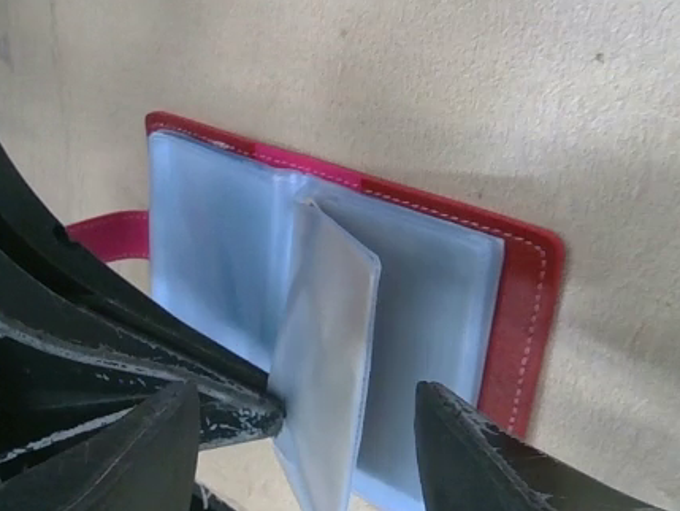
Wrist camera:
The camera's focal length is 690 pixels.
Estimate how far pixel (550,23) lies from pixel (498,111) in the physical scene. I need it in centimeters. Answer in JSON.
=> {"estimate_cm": 2.2}
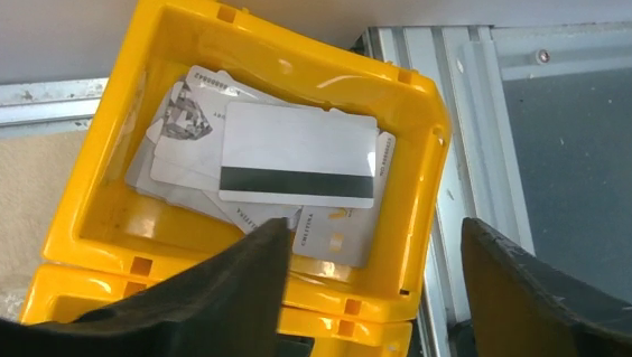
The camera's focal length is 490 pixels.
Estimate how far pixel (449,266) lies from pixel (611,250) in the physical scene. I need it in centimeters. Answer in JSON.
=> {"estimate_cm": 13.9}
